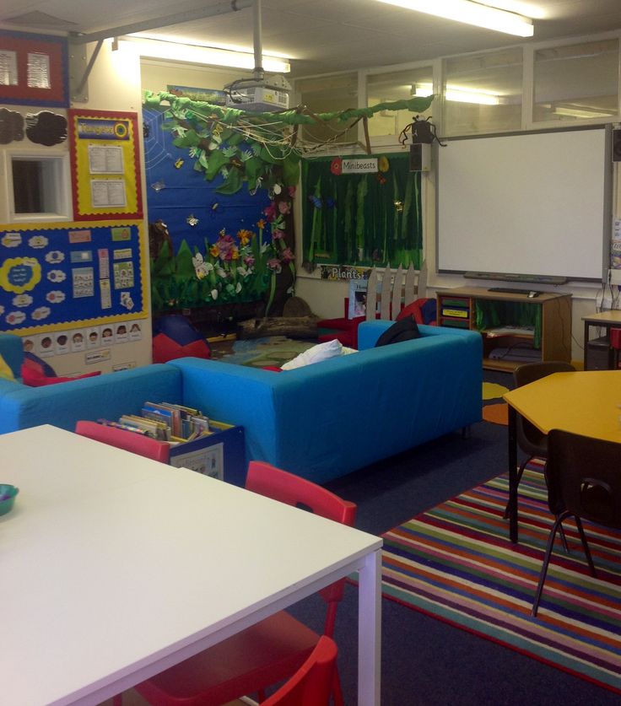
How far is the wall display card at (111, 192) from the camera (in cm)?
604.3
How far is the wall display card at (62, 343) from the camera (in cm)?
592.2
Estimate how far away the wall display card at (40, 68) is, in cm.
556.2
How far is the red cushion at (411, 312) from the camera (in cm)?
720.7
